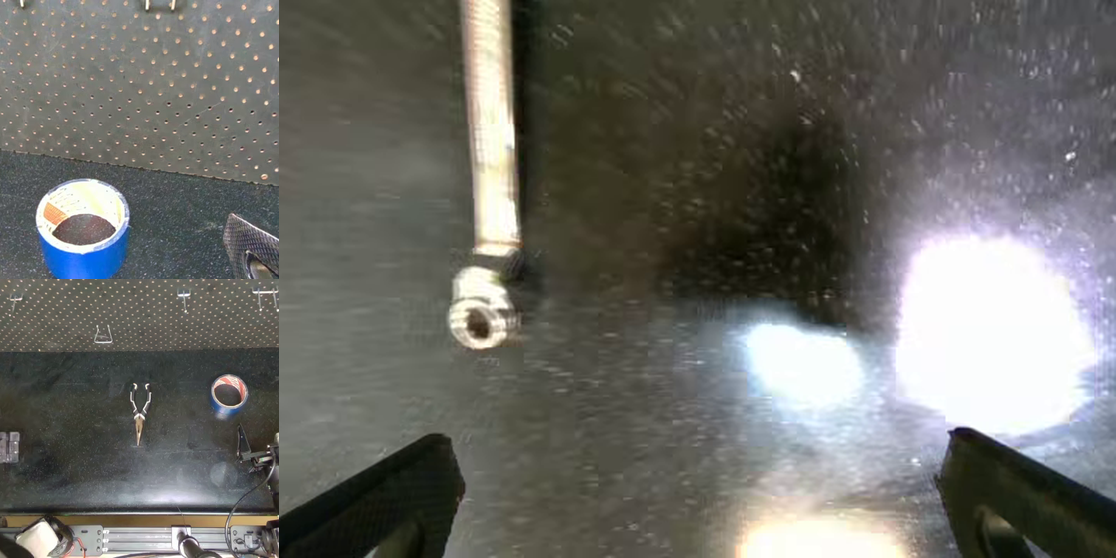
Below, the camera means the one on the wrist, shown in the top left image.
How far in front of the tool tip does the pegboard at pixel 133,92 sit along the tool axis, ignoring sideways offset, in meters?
around 0.247 m
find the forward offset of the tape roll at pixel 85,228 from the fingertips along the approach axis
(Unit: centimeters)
around 10.9 cm
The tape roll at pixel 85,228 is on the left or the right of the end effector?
left
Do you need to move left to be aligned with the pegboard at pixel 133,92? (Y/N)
N
